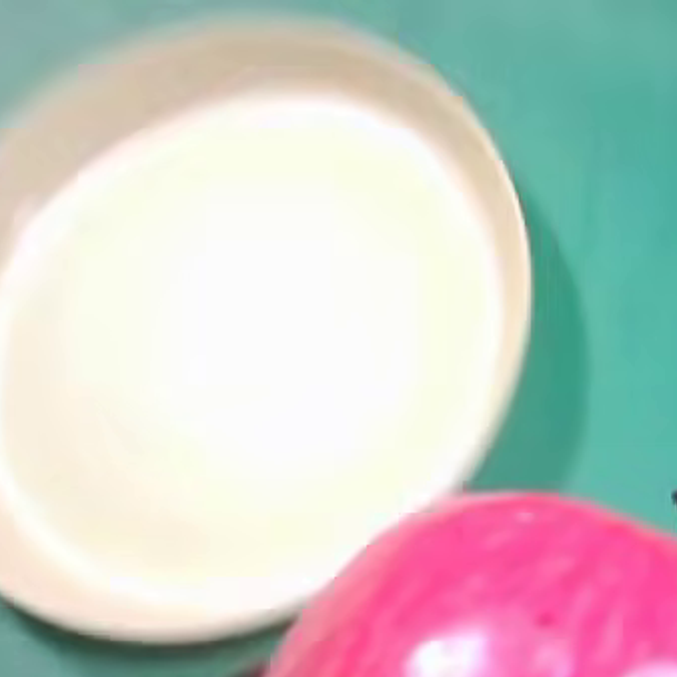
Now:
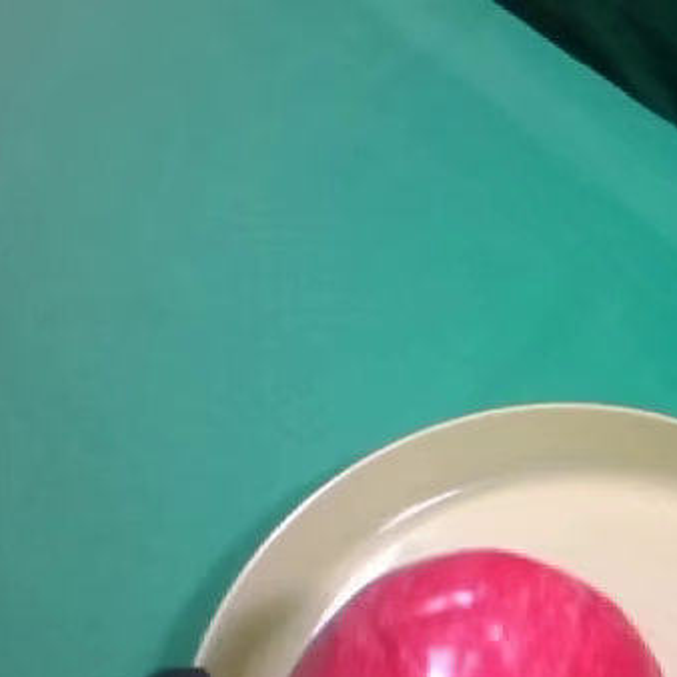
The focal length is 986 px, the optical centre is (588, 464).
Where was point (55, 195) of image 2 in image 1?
out of view
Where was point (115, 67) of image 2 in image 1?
out of view
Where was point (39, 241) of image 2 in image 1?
out of view
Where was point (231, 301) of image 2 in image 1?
out of view
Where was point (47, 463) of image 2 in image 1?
out of view
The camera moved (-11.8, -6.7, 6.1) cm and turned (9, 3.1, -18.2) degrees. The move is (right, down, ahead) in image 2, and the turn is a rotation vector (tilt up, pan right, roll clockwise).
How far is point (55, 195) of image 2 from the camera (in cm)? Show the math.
Match in image 1: out of view, so can't triangulate
Depth by eye ≈ 32.4 cm
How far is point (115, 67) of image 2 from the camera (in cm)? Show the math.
Match in image 1: out of view, so can't triangulate
Depth by eye ≈ 36.3 cm
